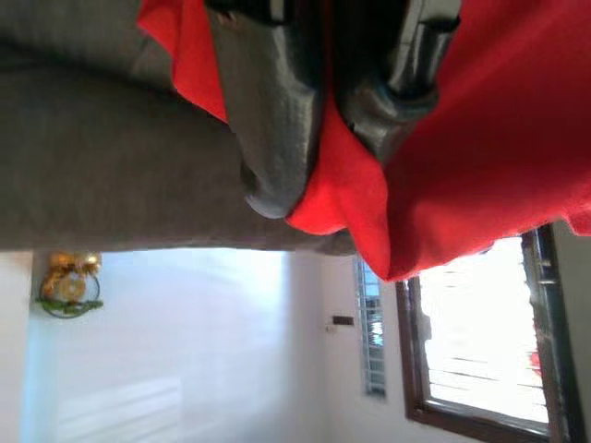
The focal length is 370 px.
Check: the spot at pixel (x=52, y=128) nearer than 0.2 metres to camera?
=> no
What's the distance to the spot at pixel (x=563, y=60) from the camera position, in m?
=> Depth: 0.086 metres.
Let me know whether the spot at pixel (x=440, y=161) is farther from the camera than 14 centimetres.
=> no
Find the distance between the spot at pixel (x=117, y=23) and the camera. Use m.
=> I'd estimate 0.438 metres.
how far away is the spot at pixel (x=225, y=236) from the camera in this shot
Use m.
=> It's about 0.584 metres away.
